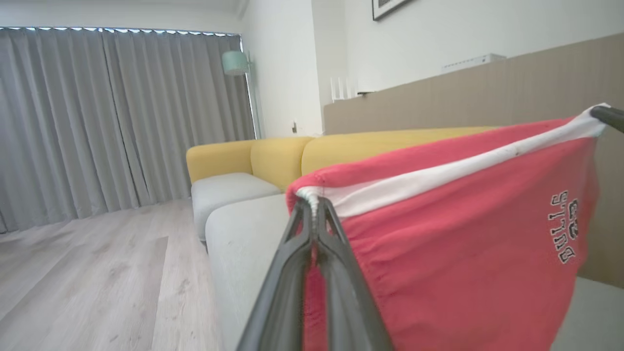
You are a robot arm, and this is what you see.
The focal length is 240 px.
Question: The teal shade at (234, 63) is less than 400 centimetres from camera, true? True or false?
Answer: True

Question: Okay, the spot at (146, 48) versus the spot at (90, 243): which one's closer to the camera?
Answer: The spot at (90, 243)

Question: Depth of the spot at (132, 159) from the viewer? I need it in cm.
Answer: 274 centimetres

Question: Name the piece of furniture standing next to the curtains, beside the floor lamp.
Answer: The sofa is next to the floor lamp and the curtains.

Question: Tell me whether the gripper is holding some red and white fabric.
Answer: Yes, the gripper is holding a piece of red and white fabric.

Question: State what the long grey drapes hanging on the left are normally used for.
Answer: Covering a window and blocking light

